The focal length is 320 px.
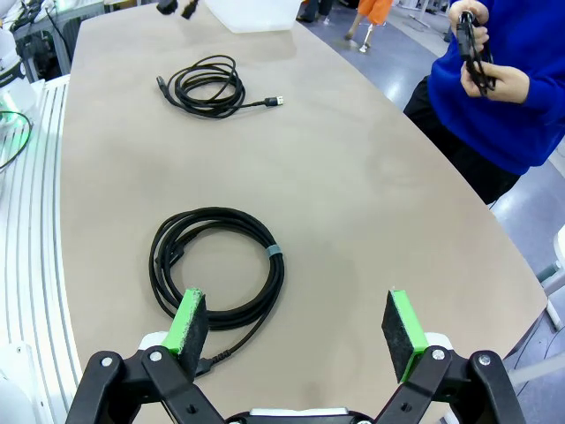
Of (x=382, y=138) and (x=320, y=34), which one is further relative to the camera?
(x=320, y=34)

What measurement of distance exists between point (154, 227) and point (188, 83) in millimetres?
303

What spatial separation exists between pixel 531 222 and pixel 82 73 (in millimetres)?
2521

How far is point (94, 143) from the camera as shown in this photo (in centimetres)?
42.1

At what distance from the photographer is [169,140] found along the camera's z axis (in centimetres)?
44.1

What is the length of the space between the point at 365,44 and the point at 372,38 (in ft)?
1.538

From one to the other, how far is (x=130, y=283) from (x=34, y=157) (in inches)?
21.07

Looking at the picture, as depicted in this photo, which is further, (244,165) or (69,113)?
(69,113)

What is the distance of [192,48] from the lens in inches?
24.18

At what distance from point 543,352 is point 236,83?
1903 millimetres

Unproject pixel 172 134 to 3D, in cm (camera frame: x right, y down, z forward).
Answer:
(-16.5, -12.6, 44.8)

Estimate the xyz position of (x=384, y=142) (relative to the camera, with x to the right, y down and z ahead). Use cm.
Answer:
(16.7, -12.6, 49.9)

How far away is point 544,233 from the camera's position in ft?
5.628

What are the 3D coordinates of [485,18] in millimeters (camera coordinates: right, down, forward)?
(416, -411, 462)

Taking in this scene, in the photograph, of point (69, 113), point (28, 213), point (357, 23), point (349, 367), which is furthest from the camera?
point (357, 23)

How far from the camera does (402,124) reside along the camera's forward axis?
0.536 meters

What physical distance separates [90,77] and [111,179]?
322mm

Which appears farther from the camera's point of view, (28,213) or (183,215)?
(28,213)

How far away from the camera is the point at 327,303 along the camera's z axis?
331 mm

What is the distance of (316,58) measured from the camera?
0.643m

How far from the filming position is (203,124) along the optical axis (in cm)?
46.6

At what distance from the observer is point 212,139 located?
45.1 centimetres

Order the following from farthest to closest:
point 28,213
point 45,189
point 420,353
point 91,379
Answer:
1. point 45,189
2. point 28,213
3. point 420,353
4. point 91,379
